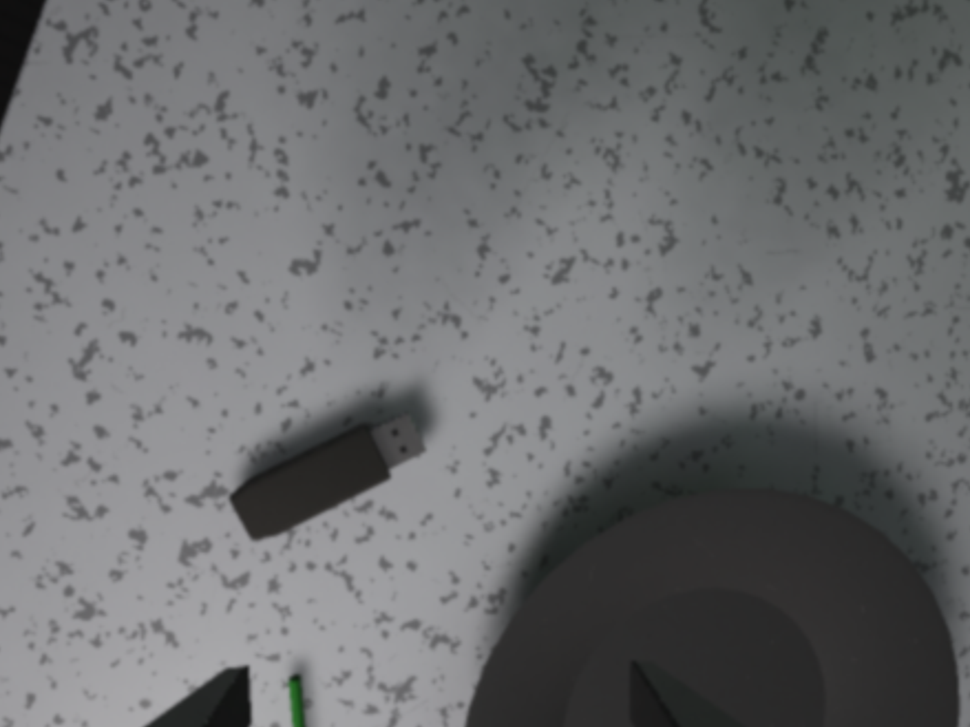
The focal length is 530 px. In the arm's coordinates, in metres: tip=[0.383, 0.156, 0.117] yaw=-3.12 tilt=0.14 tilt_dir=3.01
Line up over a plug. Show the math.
Plug: pixel (325, 476)
Where the gripper would land: (412, 569)
Gap right in the image: about -0.023 m
Gap up in the image: about 0.032 m
Image right, in the arm's axes = (cos(yaw), sin(yaw)) = (cos(-3.12), sin(-3.12)) = (-1.000, -0.022)
Image up, in the arm's axes = (-sin(yaw), cos(yaw)) = (0.022, -1.000)
Move = gap right * image right + gap up * image up = -0.023 * (-1.000, -0.022) + 0.032 * (0.022, -1.000) = (0.024, -0.031) m
Goal = tip + move = (0.383, 0.156) + (0.024, -0.031) = (0.407, 0.125) m
Length of the move = sqrt(0.024^2 + (-0.031)^2) = 0.039 m
Lined up before moving (within 0.02 m)? 0.039 >= 0.02, so no
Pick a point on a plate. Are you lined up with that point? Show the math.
Plate: pixel (739, 635)
Where the gripper would land: (412, 569)
Gap right in the image: about 0.101 m
Gap up in the image: about -0.027 m
Image right, in the arm's axes = (cos(yaw), sin(yaw)) = (cos(-3.12), sin(-3.12)) = (-1.000, -0.022)
Image up, in the arm's axes = (-sin(yaw), cos(yaw)) = (0.022, -1.000)
Move = gap right * image right + gap up * image up = 0.101 * (-1.000, -0.022) + (-0.027) * (0.022, -1.000) = (-0.102, 0.025) m
Goal = tip + move = (0.383, 0.156) + (-0.102, 0.025) = (0.281, 0.181) m
Length of the move = sqrt((-0.102)^2 + 0.025^2) = 0.105 m
Lined up (within 0.02 m)? 0.105 >= 0.02, so no
